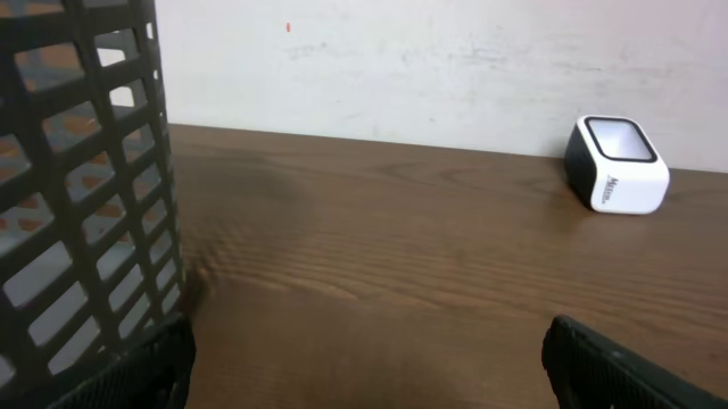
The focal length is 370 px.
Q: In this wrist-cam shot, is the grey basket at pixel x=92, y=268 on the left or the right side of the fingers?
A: left
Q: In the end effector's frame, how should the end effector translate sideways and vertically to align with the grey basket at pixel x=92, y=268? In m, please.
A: left 0.119 metres and down 0.024 metres
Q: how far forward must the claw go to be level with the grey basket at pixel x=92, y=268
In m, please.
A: 0.061 metres
